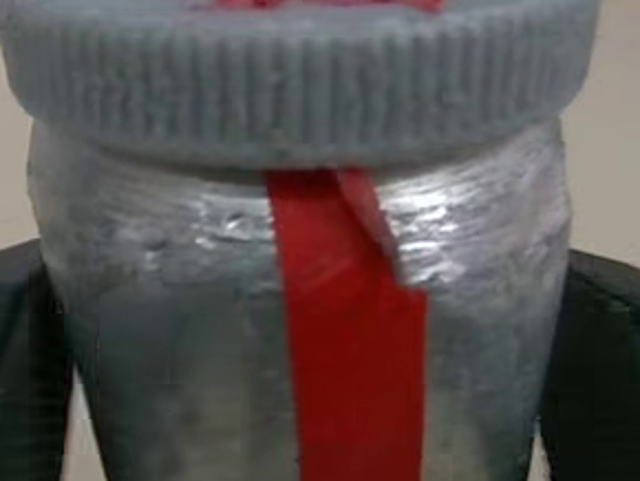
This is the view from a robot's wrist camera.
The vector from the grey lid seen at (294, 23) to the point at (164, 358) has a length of 2.7 centimetres.
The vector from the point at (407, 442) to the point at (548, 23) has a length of 3.3 centimetres.
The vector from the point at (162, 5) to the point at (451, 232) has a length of 2.6 centimetres.
